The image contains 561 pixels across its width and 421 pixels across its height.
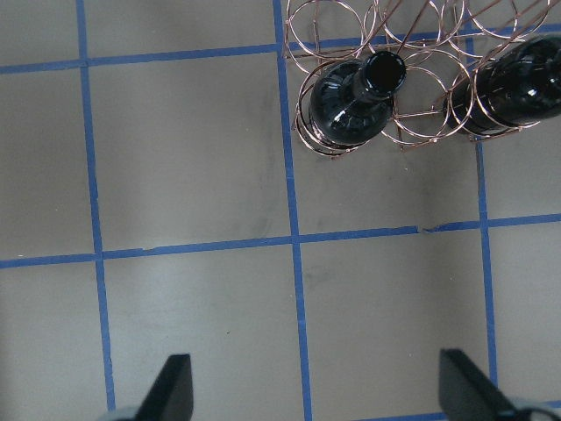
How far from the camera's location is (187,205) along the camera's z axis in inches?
19.78

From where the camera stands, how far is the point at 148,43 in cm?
49.8

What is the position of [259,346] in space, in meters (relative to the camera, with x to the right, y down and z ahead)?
(-0.032, 0.174, 0.507)

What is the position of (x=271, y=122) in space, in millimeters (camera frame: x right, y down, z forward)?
(-18, -106, 502)

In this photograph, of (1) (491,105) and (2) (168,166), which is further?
(2) (168,166)

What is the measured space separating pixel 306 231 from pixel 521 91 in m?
0.270

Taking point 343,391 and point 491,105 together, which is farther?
point 343,391

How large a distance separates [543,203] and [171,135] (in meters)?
0.474

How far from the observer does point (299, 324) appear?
508 mm

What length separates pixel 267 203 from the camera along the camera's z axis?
50.4cm

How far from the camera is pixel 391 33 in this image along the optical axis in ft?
1.602

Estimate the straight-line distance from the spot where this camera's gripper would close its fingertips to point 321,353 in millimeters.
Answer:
371

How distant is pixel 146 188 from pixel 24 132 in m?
0.166

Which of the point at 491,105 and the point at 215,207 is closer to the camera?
the point at 491,105

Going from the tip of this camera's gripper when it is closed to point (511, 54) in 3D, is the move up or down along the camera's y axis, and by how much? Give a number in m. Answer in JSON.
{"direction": "up", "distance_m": 0.200}

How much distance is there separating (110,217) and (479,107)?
1.424 feet

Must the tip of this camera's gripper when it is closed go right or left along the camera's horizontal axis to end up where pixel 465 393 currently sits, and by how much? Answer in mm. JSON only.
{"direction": "right", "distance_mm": 45}

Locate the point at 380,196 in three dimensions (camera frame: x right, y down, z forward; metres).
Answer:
(0.119, -0.015, 0.506)

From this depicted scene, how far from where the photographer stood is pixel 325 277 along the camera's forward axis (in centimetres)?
50.7

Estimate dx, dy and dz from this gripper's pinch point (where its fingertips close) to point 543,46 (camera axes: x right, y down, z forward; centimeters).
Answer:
(20.8, -19.7, 18.2)

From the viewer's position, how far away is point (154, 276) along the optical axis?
50.3cm

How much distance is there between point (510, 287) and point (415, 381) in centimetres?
16.9

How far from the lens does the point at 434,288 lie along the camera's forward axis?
51.0 cm

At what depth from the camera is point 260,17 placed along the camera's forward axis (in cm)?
50.0

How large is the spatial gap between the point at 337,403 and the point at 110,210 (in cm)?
37.2
